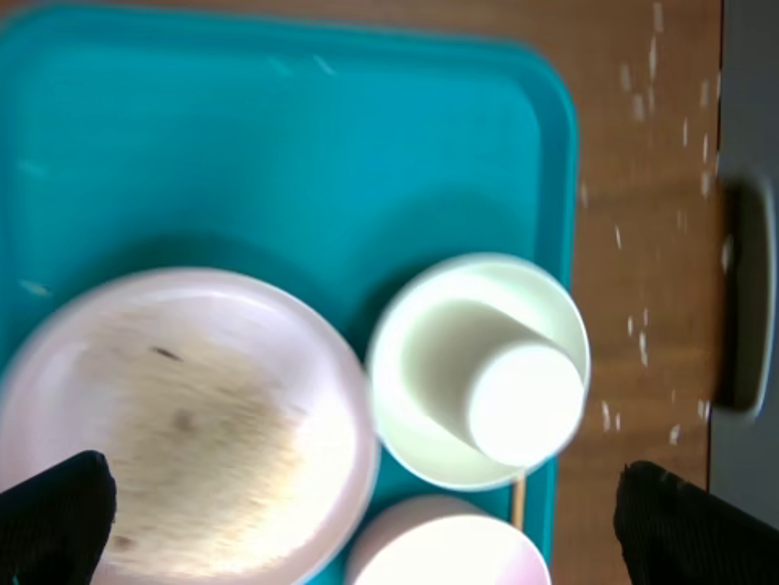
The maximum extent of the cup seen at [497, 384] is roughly 3.3 inches.
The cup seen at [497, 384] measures 2.3 inches across.
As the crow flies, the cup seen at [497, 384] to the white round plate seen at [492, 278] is 2.4 inches.
